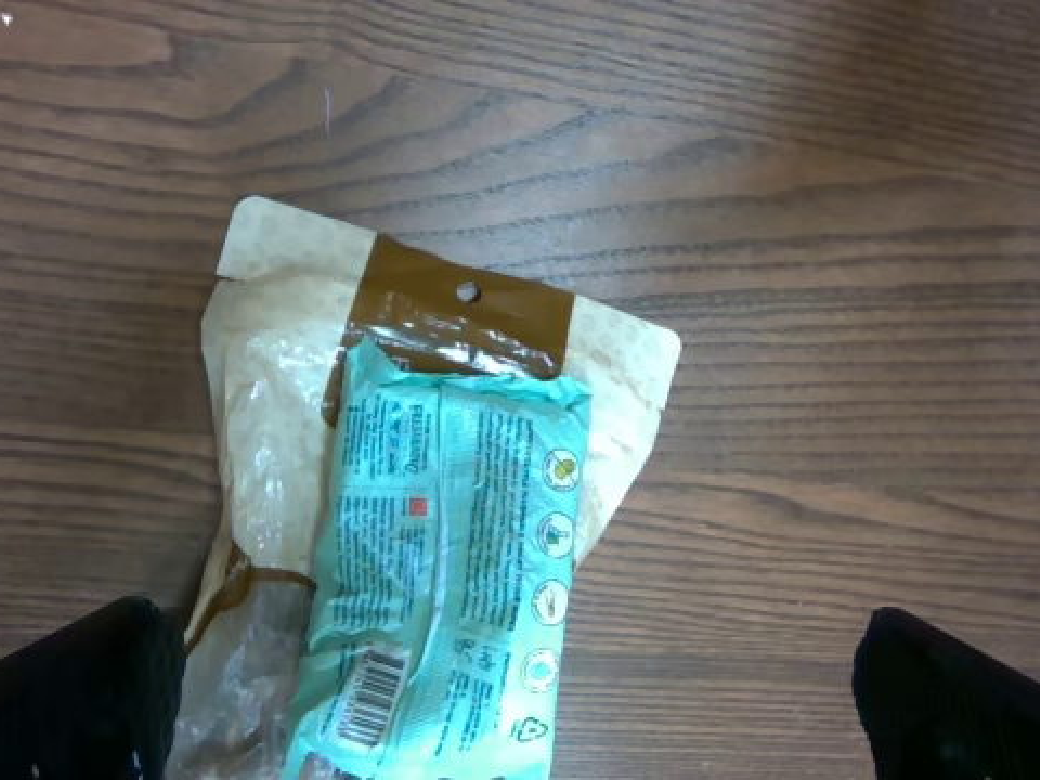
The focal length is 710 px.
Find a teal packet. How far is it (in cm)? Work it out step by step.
Location: (427, 692)
Edges: (315, 558), (567, 587)
Span in pixels = √((567 - 315)² + (587 - 558)²) = 254 px
Actual span ≈ 7.3 cm
Depth = focal length × actual span / span in pixels = 710 × 7.3 / 254 = 20.4 cm
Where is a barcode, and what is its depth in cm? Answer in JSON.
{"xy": [373, 685], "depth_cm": 19.7}
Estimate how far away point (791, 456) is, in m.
0.265
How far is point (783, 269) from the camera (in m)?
0.254
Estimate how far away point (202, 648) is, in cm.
20.5
